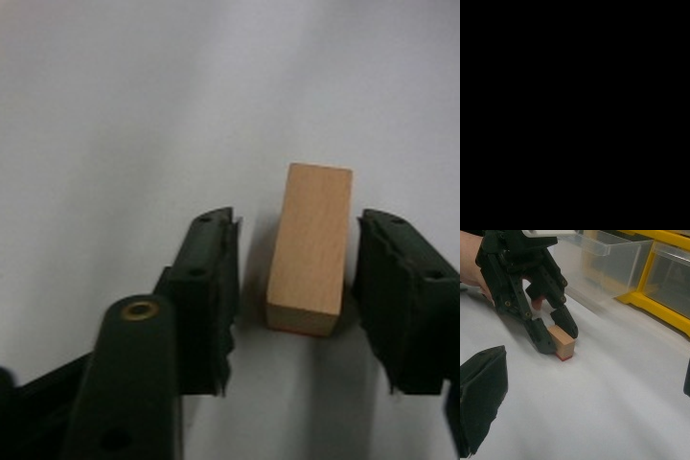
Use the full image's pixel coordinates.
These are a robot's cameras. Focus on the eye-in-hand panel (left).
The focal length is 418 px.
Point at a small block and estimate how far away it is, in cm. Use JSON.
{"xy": [311, 247], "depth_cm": 8.9}
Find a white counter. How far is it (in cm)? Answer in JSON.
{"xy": [45, 144], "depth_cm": 13.5}
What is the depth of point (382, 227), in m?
0.087
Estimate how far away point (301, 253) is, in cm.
8.8
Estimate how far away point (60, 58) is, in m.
0.153
